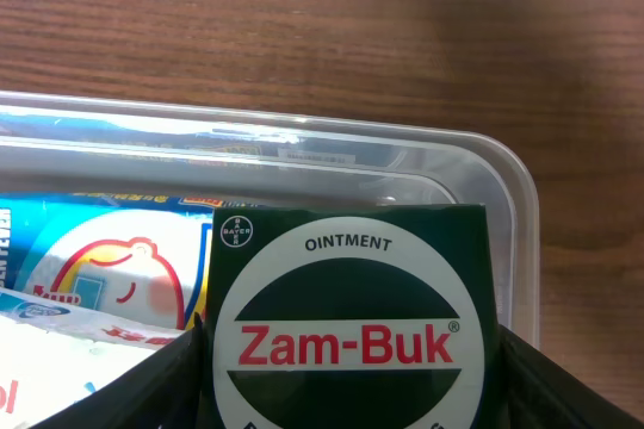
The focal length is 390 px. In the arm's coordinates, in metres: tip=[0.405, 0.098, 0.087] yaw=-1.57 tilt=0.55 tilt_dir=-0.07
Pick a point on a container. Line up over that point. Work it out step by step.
Container: at (57, 143)
Spot straight below the gripper: (351, 354)
Gap right in the image ≈ -0.142 m
Gap up in the image ≈ 0.079 m
Image right, in the arm's axes = (cos(yaw), sin(yaw)) = (cos(-1.57), sin(-1.57)) = (0.001, -1.000)
Image up, in the arm's axes = (-sin(yaw), cos(yaw)) = (1.000, 0.001)
Move = gap right × image right + gap up × image up = -0.142 × (0.001, -1.000) + 0.079 × (1.000, 0.001) = (0.079, 0.142) m
Target = tip + move = (0.405, 0.098) + (0.079, 0.142) = (0.484, 0.240) m
Distance to move = √(0.079² + 0.142²) = 0.162 m
Lined up already (within 0.02 m)? 0.162 ≥ 0.02, so no
